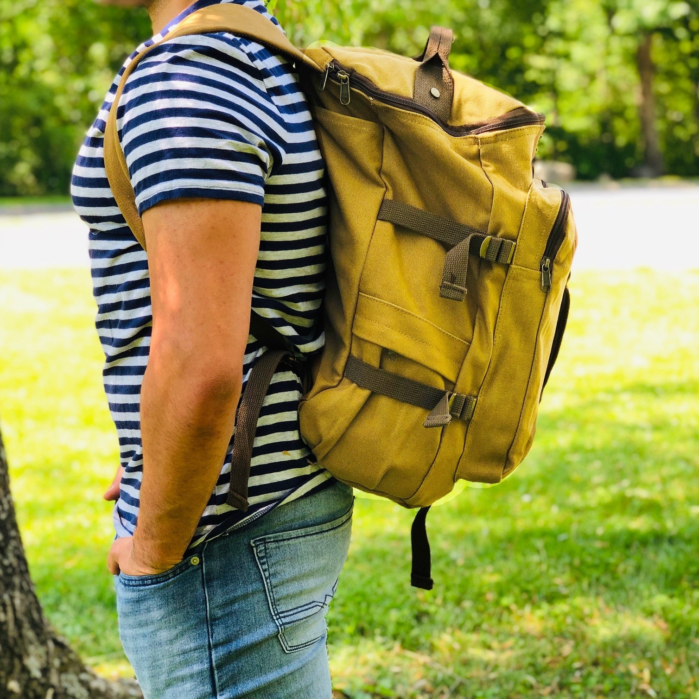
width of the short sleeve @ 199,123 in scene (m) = 0.2
